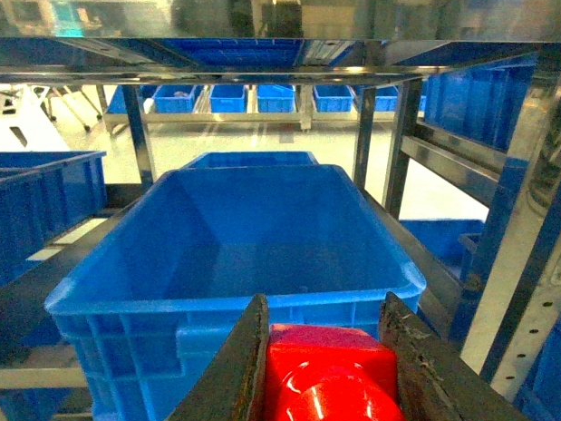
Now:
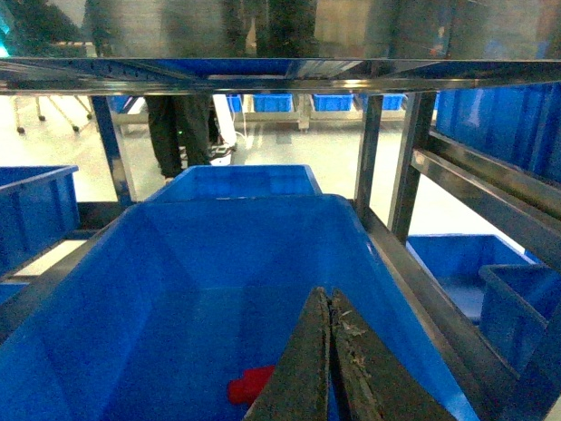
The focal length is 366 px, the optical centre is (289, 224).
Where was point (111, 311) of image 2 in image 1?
[156, 245]
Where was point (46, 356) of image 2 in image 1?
[123, 257]
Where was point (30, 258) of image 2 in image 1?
[66, 229]
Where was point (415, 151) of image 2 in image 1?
[404, 138]
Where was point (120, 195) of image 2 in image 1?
[142, 179]
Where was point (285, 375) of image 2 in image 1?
on the gripper
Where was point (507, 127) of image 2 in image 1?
[479, 113]
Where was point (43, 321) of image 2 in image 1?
[121, 233]
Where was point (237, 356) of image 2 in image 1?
[253, 288]
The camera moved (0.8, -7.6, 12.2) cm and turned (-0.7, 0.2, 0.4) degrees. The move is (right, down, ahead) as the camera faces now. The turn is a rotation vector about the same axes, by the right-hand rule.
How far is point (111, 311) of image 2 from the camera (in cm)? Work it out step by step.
Match in image 1: (156, 245)
Lens distortion: small
Without the rotation = (156, 245) rotated by (0.7, -0.2, -0.4) degrees = (155, 241)
Disparity in y = 241 - 311 = -70 px
Pixels from centre = 241 - 224 = 17 px
Depth = (focal length * move down - pixels from centre * move ahead) / disparity = (366 * (-7.6) - 17 * 12.2) / (-70) = (-2781.6 - 207.4) / (-70) = -2989 / (-70) = 42.7 cm
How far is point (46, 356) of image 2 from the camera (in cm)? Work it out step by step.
Match in image 1: (123, 257)
Lens distortion: small
Without the rotation = (123, 257) rotated by (0.7, -0.2, -0.4) degrees = (122, 254)
Disparity in y = 254 - 356 = -102 px
Pixels from centre = 254 - 224 = 30 px
Depth = (focal length * move down - pixels from centre * move ahead) / disparity = (366 * (-7.6) - 30 * 12.2) / (-102) = (-2781.6 - 366) / (-102) = -3147.6 / (-102) = 30.9 cm
